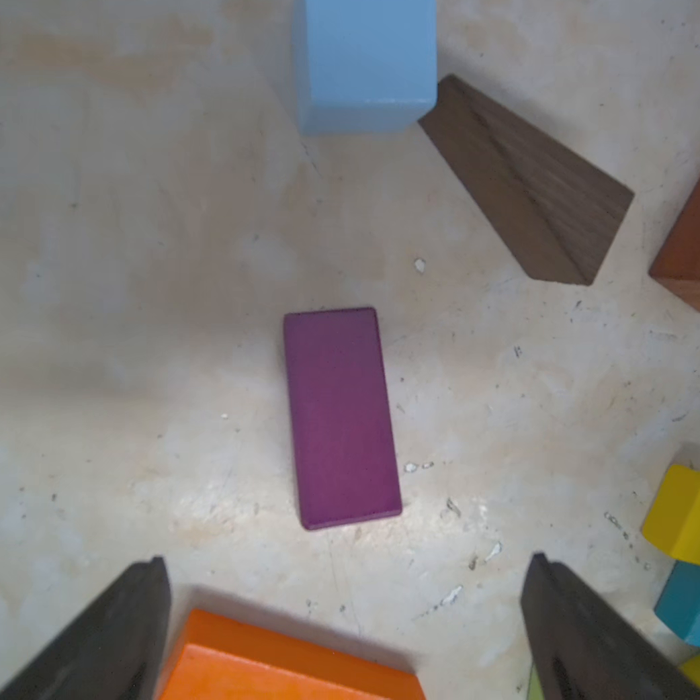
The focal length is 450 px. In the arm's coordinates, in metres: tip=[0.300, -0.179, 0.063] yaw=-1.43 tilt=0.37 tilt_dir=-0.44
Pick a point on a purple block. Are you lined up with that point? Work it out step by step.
Purple block: at (340, 416)
Going straight down, the gripper lands at: (309, 492)
Error right in the picture ~ 0.011 m
Error up in the picture ~ 0.018 m
Picture right, in the arm's axes = (cos(yaw), sin(yaw)) = (cos(-1.43), sin(-1.43)) = (0.140, -0.990)
Picture up, in the arm's axes = (-sin(yaw), cos(yaw)) = (0.990, 0.140)
Move = error right * picture right + error up * picture up = 0.011 * (0.140, -0.990) + 0.018 * (0.990, 0.140) = (0.019, -0.008) m
Target = tip + move = (0.300, -0.179) + (0.019, -0.008) = (0.319, -0.187) m
Length of the move = sqrt(0.019**2 + (-0.008)**2) = 0.021 m
Lined up (within 0.02 m)? 0.021 >= 0.02, so no
